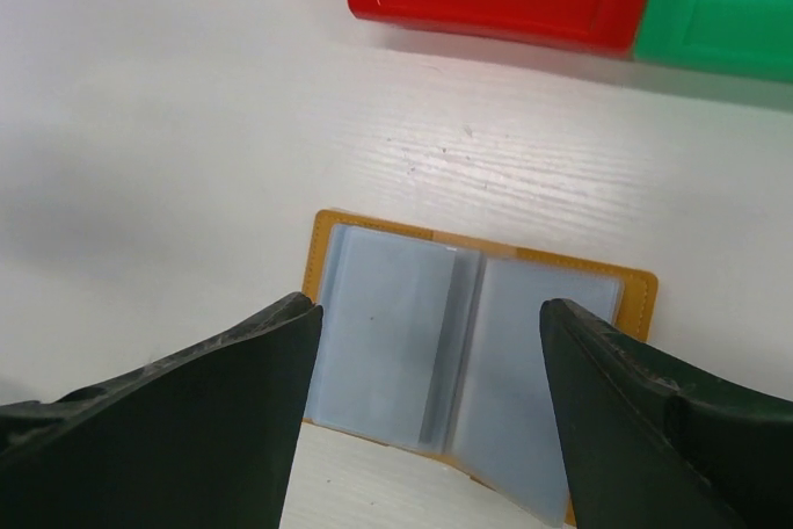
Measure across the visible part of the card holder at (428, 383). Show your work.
Real size ≈ 10.3 cm
Edges: (446, 460), (488, 241)
Size in the image = sqrt((488 - 446)^2 + (460 - 241)^2) = 223 px
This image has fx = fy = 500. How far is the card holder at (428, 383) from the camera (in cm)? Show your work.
Distance = focal length * real size / size in the image = 500 * 10.3 / 223 = 23.1 cm
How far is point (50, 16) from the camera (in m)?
0.297
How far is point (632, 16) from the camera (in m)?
0.180
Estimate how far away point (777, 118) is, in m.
0.203
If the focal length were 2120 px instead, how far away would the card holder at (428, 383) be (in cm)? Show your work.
Distance = focal length * real size / size in the image = 2120 * 10.3 / 223 = 97.9 cm
